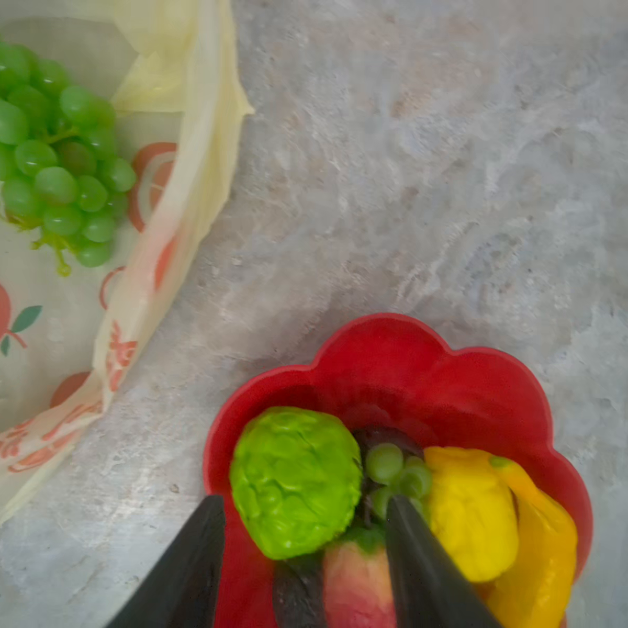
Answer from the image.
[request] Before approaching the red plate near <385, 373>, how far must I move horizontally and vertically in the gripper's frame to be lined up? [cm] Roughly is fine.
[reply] 5 to the right / 5 down
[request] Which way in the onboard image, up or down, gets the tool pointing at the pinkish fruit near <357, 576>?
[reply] down
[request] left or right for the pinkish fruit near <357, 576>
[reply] right
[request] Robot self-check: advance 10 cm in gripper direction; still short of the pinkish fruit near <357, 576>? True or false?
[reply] False.
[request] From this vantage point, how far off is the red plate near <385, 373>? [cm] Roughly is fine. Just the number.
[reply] 24
